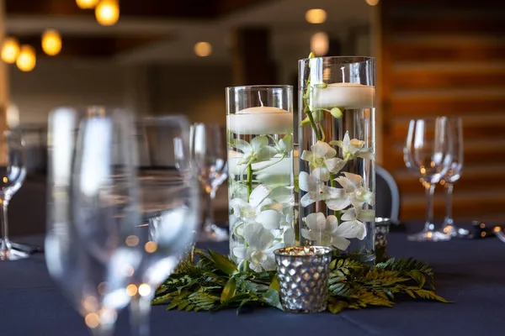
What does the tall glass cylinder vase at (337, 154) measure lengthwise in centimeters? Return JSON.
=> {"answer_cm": 26}
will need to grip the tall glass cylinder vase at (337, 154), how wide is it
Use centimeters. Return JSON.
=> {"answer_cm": 10}
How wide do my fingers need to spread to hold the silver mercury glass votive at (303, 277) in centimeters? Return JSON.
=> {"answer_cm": 8}
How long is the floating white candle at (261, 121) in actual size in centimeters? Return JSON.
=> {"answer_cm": 8}
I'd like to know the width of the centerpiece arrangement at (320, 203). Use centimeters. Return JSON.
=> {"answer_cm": 33}
